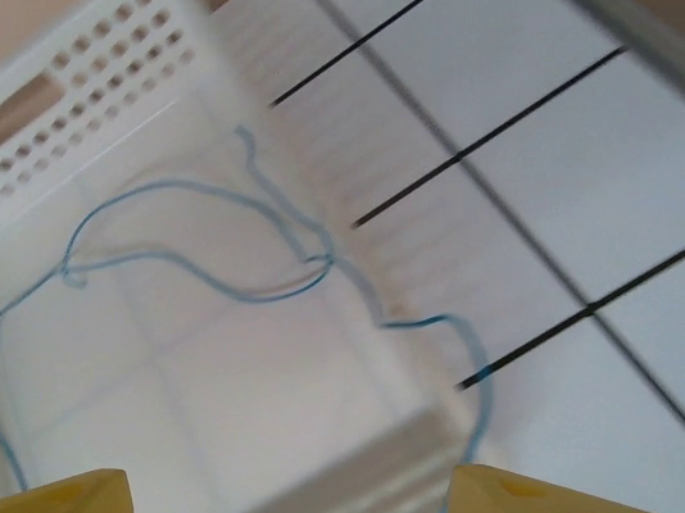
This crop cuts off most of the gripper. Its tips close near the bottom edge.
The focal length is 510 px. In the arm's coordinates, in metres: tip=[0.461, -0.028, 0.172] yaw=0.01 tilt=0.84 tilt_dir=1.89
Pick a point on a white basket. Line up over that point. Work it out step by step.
White basket: at (143, 375)
Where the gripper would land: (399, 481)
Error right in the picture ≈ -0.138 m
Error up in the picture ≈ 0.060 m
Picture right, in the arm's axes = (cos(yaw), sin(yaw)) = (cos(0.01), sin(0.01)) = (1.000, 0.010)
Picture up, in the arm's axes = (-sin(yaw), cos(yaw)) = (-0.010, 1.000)
Move = error right · picture right + error up · picture up = -0.138 · (1.000, 0.010) + 0.060 · (-0.010, 1.000) = (-0.139, 0.059) m
Target = tip + move = (0.461, -0.028) + (-0.139, 0.059) = (0.322, 0.031) m
Length of the move = √((-0.139)² + 0.059²) = 0.151 m
Lined up before the move (within 0.02 m)? 0.151 ≥ 0.02, so no
